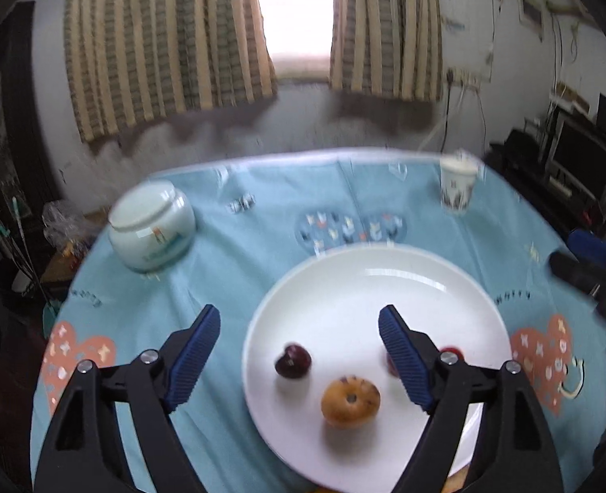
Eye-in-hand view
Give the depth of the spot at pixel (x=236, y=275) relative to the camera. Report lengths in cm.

29.3

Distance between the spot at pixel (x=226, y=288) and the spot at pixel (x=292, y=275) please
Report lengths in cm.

8.6

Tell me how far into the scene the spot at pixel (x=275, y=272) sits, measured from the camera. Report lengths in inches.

11.6

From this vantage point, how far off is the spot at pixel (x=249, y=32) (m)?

0.570

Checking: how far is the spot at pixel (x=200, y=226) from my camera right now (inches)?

14.1

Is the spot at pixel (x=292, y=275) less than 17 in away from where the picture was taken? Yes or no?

Yes

